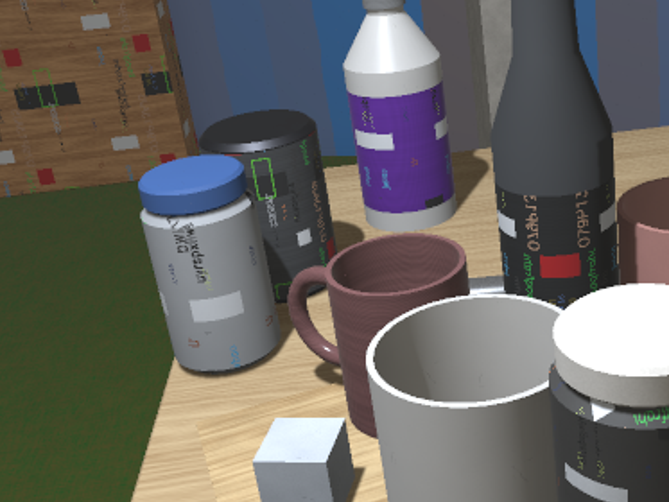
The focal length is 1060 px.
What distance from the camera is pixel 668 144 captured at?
2.809 feet

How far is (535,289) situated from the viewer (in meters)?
0.520

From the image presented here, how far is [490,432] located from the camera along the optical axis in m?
0.387

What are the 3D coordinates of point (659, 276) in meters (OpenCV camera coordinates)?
(0.164, 0.013, 0.522)

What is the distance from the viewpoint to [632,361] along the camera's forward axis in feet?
1.077

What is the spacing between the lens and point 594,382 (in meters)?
0.333

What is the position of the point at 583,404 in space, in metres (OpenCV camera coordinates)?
(0.082, 0.051, 0.341)

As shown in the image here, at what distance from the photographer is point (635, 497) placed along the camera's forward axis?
13.40 inches

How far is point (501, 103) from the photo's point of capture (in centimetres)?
50.4

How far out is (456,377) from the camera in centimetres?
47.6

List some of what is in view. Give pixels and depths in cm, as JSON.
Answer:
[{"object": "cube", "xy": [304, 470], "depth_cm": 47.5}, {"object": "mug", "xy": [474, 454], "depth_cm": 39.2}, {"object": "bottle", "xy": [399, 117], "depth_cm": 73.6}]
